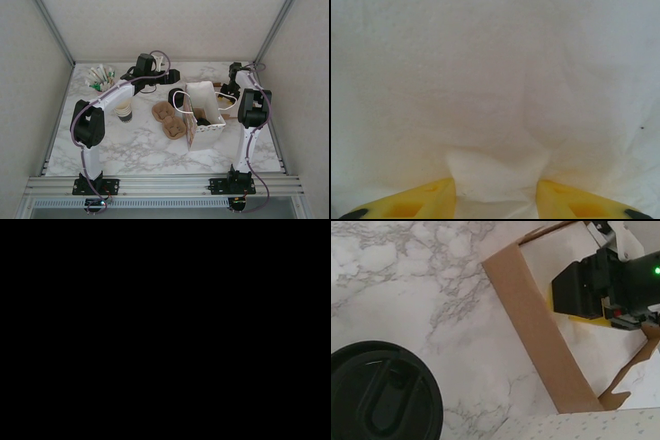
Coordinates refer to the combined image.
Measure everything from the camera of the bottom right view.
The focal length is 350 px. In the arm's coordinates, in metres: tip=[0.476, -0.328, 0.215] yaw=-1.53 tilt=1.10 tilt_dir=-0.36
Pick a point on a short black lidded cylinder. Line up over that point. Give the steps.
Short black lidded cylinder: at (371, 413)
Going straight down, the gripper lands at: (343, 433)
Offset right in the image ~ 0.012 m
Offset up in the image ~ 0.011 m
Image right, in the arm's axes = (cos(yaw), sin(yaw)) = (cos(-1.53), sin(-1.53)) = (0.041, -0.999)
Image up, in the arm's axes = (-sin(yaw), cos(yaw)) = (0.999, 0.041)
Move = offset right * image right + offset up * image up = 0.012 * (0.041, -0.999) + 0.011 * (0.999, 0.041) = (0.011, -0.012) m
New position = tip + move = (0.476, -0.328) + (0.011, -0.012) = (0.487, -0.340) m
Length of the move = sqrt(0.011**2 + (-0.012)**2) = 0.016 m
Already lined up (within 0.02 m)? 0.016 < 0.02, so yes
